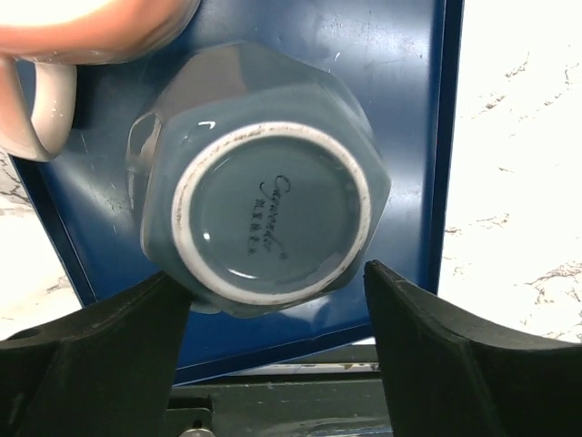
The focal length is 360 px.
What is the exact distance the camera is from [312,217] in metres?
0.102

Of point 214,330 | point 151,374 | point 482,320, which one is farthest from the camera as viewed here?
point 214,330

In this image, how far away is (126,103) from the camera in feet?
0.544

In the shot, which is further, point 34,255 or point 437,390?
point 34,255

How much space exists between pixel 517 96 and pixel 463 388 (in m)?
0.208

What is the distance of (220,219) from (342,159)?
3.6cm

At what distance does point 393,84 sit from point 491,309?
204mm

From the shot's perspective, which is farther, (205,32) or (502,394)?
(205,32)

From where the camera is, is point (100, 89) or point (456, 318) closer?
point (456, 318)

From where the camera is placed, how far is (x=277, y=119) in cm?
8.8

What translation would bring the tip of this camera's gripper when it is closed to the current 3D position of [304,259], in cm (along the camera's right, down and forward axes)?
(1.0, -0.8, -4.4)

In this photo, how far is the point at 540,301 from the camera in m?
0.296

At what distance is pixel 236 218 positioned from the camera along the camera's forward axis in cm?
9.6

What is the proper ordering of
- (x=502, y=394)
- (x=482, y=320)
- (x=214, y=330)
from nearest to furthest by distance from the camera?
(x=502, y=394), (x=482, y=320), (x=214, y=330)

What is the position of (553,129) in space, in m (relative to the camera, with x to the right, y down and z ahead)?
(0.167, -0.060, 0.226)

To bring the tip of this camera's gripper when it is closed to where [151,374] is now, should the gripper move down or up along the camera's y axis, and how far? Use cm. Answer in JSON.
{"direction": "down", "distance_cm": 2.6}

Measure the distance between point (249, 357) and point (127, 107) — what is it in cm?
16.7

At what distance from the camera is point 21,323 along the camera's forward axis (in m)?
0.202

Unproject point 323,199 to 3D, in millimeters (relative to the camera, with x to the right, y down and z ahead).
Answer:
(8, -6, 101)

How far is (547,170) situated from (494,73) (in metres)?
0.086

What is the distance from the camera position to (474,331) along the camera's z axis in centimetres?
7.4

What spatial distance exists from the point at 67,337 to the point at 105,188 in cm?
12.5

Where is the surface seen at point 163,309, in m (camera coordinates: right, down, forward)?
(-0.042, 0.028, 0.114)

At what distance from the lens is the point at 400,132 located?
201 millimetres

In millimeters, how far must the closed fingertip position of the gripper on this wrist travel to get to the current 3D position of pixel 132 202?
88

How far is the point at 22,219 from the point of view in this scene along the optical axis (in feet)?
0.585

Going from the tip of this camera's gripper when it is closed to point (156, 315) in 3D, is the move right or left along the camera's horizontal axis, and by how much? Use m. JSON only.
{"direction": "left", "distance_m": 0.036}
